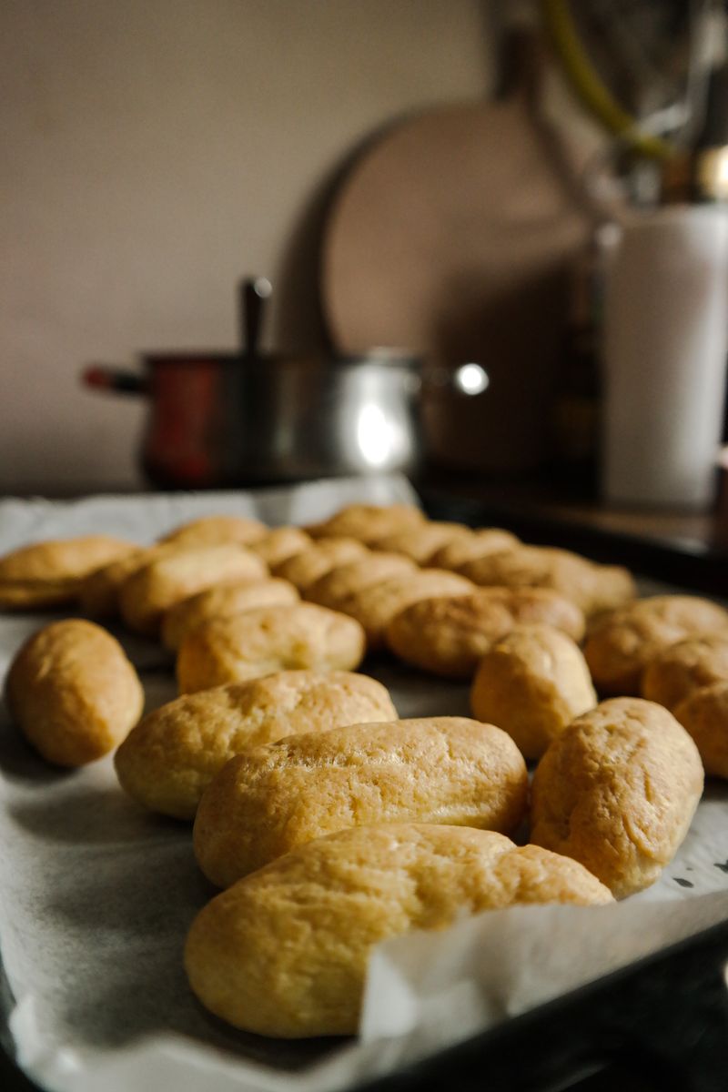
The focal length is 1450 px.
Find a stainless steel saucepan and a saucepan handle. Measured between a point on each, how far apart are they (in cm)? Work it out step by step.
Stainless steel saucepan: at (278, 413), depth: about 102.2 cm
Saucepan handle: at (115, 379), depth: about 103.7 cm
Gap in the image plane: about 12.0 cm
Depth gap = 103.7 - 102.2 = 1.5 cm
Distance = sqrt(gap in the image plane^2 + depth gap^2) = sqrt(12.0^2 + 1.5^2) = 12.1 cm
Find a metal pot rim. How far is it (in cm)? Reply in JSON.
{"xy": [282, 359], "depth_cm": 101.3}
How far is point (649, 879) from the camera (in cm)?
61.5
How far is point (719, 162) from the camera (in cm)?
110.4
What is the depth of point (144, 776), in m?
0.659
